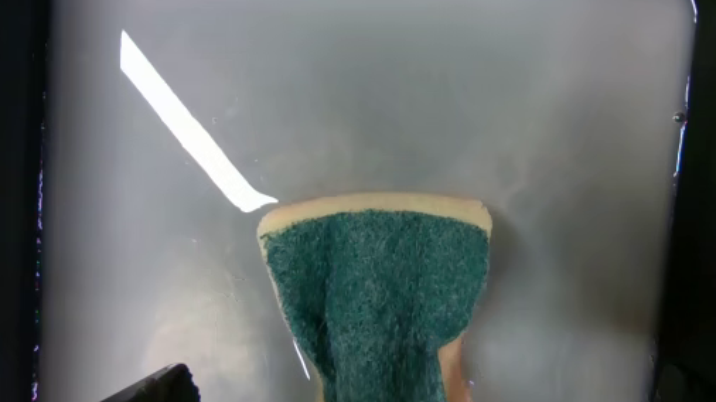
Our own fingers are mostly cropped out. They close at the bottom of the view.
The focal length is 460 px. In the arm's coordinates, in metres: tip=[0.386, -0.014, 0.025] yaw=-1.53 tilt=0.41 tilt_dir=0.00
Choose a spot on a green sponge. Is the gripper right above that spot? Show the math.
Green sponge: at (385, 310)
Spot straight below the gripper: (423, 368)
Offset right in the image ≈ -0.008 m
Offset up in the image ≈ 0.013 m
Image right, in the arm's axes = (cos(yaw), sin(yaw)) = (cos(-1.53), sin(-1.53)) = (0.041, -0.999)
Image up, in the arm's axes = (-sin(yaw), cos(yaw)) = (0.999, 0.041)
Move = offset right × image right + offset up × image up = -0.008 × (0.041, -0.999) + 0.013 × (0.999, 0.041) = (0.013, 0.009) m
New position = tip + move = (0.386, -0.014) + (0.013, 0.009) = (0.399, -0.005) m
Distance to move = √(0.013² + 0.009²) = 0.016 m
Lined up (within 0.02 m)? 0.016 < 0.02, so yes
